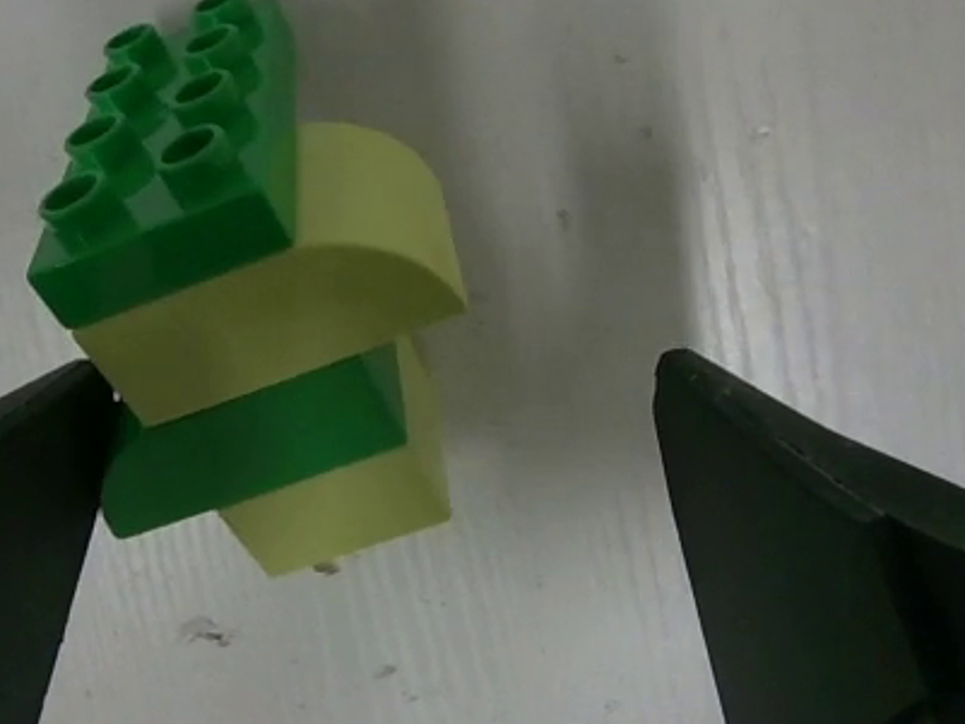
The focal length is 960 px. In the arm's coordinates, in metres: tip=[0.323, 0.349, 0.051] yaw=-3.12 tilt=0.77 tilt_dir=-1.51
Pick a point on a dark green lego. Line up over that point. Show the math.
Dark green lego: pixel (179, 186)
Going straight down, the gripper lands at: (383, 377)
Error right in the image ≈ -0.021 m
Error up in the image ≈ 0.031 m
Image right, in the arm's axes = (cos(yaw), sin(yaw)) = (cos(-3.12), sin(-3.12)) = (-1.000, -0.022)
Image up, in the arm's axes = (-sin(yaw), cos(yaw)) = (0.022, -1.000)
Move = error right * image right + error up * image up = -0.021 * (-1.000, -0.022) + 0.031 * (0.022, -1.000) = (0.022, -0.031) m
New position = tip + move = (0.323, 0.349) + (0.022, -0.031) = (0.345, 0.318) m
Length of the move = sqrt(0.022^2 + (-0.031)^2) = 0.038 m
Lined up to begin with (within 0.02 m)? 0.038 >= 0.02, so no
